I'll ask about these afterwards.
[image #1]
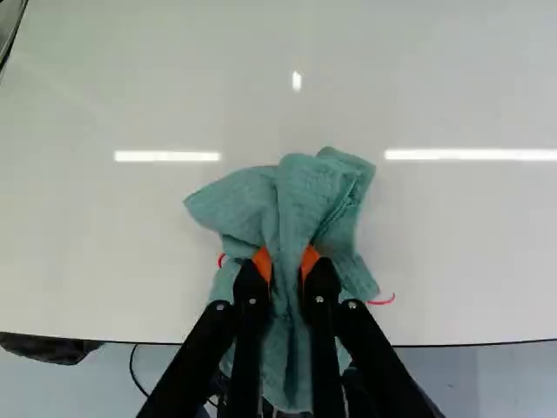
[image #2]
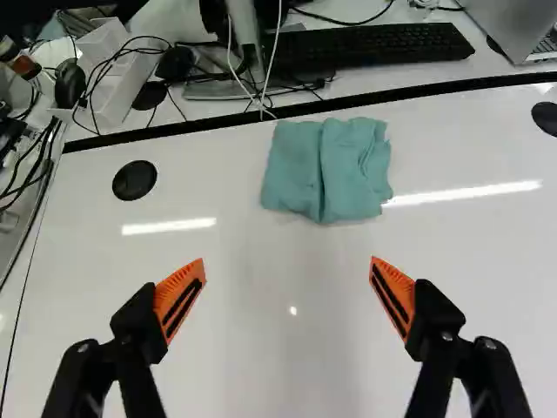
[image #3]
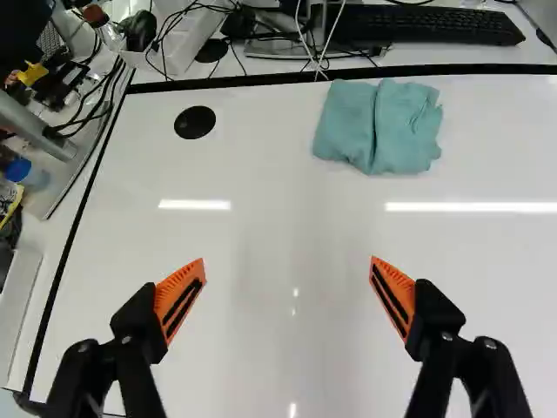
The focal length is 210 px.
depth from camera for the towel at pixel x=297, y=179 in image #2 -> 14 inches or so.
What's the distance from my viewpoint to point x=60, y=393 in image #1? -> Roughly 38 inches from the viewpoint.
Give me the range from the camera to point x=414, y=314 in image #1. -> Point x=414, y=314 in image #1 sits about 7 inches away.
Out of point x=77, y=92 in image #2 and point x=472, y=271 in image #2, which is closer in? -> Point x=472, y=271 in image #2, it seems.
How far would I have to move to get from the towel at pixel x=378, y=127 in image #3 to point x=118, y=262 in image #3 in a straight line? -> ~20 inches
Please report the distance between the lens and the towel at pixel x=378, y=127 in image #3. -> Somewhere near 14 inches.
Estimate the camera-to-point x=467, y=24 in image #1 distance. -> Roughly 9 inches from the viewpoint.
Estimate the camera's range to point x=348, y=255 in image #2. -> 13 inches or so.
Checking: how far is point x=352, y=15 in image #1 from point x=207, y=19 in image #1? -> It's about 7 inches.
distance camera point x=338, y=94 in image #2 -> It's roughly 17 inches from the lens.
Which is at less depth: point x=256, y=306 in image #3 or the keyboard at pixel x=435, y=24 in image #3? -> That would be point x=256, y=306 in image #3.
